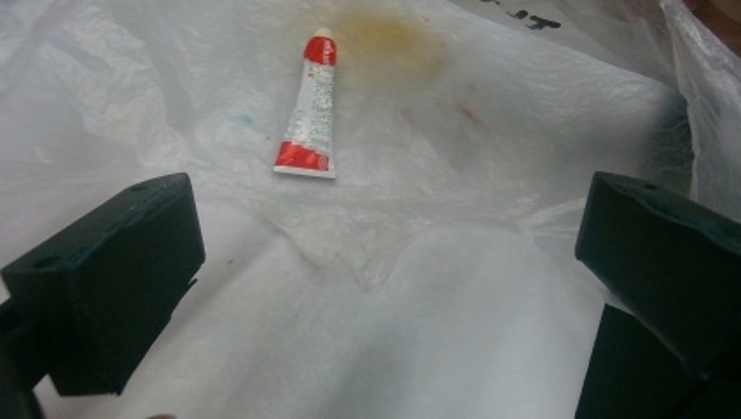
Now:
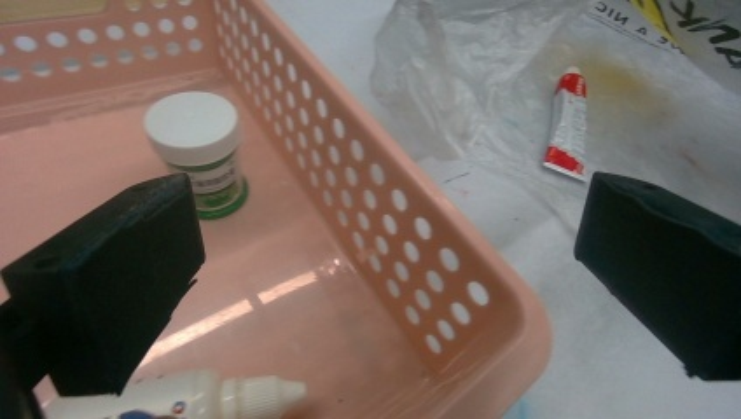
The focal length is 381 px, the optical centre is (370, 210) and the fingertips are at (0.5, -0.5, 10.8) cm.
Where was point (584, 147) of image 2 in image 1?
[328, 132]
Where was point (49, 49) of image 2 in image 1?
out of view
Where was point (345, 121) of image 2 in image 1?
out of view
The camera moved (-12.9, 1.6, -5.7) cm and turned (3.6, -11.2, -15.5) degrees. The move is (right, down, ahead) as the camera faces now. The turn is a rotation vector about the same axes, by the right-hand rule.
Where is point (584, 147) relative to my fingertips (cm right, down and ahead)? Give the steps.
Same point in image 1: (328, 132)
Lens distortion: small
With the camera's turn undone = (328, 132) rotated by (-3.6, 11.2, 15.5) degrees = (421, 158)
Disparity in x = 421 − 584 = -163 px
Pixels from centre = 421 − 370 = 51 px
Depth = (focal length × move right − pixels from centre × move ahead) ÷ disparity = (381 × (-12.9) − 51 × (-5.7)) ÷ (-163) = (-4914.9 − (-290.7)) ÷ (-163) = -4624.2 ÷ (-163) = 28.4 cm
Right of the camera = (x − centre x) × depth ÷ focal length = (584 − 370) × 28.4 ÷ 381 = 16.0 cm
Down from the camera = (y − centre y) × depth ÷ focal length = (147 − 210) × 28.4 ÷ 381 = -4.7 cm
Offset = (right, down, depth) − fingertips = (16.0, -4.7, 28.4) − (0.5, -0.5, 10.8) = (15.5, -4.2, 17.6) cm
Would the fingertips close on that exact spot? no
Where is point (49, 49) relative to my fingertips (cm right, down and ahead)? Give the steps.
Same point in image 1: out of view, so can't triangulate
Estimated depth ≈ 22.2 cm
Right of the camera ≈ -18.9 cm
Down from the camera ≈ -9.5 cm
Offset = (right, down, depth) − fingertips = (-18.9, -9.5, 22.2) − (0.5, -0.5, 10.8) = (-19.4, -9.0, 11.4) cm
Would the fingertips close on that exact spot? no
